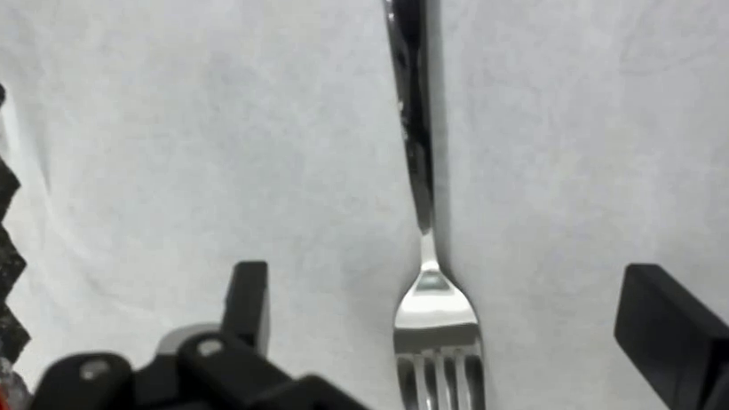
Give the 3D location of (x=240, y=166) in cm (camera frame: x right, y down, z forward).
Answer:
(-3.5, -1.1, 18.2)

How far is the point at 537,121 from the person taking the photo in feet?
0.576

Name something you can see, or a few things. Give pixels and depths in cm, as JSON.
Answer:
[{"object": "fork", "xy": [414, 106], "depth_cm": 17.1}]

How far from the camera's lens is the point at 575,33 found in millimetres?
168

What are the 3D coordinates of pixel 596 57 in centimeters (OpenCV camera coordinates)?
(5.8, -3.7, 17.0)

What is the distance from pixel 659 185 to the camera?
18.1 cm

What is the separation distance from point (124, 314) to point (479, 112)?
124 mm

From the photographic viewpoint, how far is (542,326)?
0.646ft

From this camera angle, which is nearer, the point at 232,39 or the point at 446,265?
the point at 232,39

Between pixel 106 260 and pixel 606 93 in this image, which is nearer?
pixel 606 93

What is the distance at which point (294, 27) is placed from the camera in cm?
16.9

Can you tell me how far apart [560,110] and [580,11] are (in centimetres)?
2.5

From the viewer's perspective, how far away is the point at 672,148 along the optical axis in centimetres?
17.8

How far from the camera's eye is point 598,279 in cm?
19.1

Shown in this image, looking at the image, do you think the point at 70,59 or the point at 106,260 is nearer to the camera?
the point at 70,59

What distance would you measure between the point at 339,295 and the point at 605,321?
79mm

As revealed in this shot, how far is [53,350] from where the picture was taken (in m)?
0.205

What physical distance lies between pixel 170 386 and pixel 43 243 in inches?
4.20
